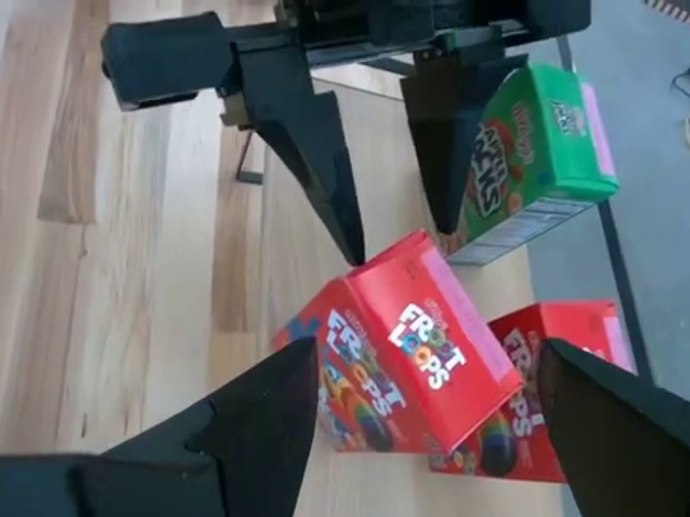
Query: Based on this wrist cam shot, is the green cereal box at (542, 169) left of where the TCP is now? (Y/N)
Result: N
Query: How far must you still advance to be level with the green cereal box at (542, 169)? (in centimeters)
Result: approx. 14.5 centimeters
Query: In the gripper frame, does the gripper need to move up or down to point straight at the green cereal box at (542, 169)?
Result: up
